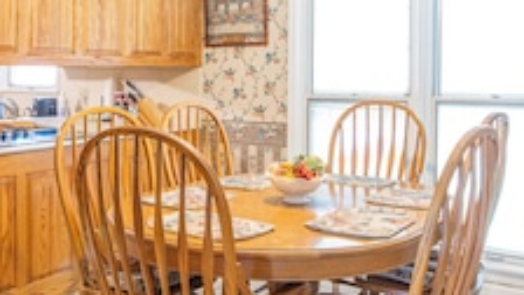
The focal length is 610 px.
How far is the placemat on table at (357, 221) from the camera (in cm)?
197.2
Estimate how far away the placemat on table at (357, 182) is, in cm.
272.4
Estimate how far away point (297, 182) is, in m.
2.332
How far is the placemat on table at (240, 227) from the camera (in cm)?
191.0
